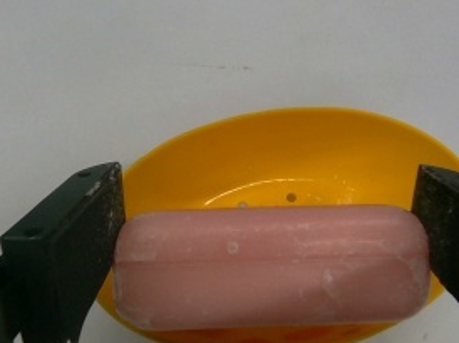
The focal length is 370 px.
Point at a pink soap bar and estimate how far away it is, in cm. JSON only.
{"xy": [270, 266], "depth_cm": 7.3}
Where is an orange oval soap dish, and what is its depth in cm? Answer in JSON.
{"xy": [295, 151], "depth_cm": 13.3}
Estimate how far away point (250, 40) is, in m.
0.212
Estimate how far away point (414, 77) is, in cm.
20.6
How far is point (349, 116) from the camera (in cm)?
12.8
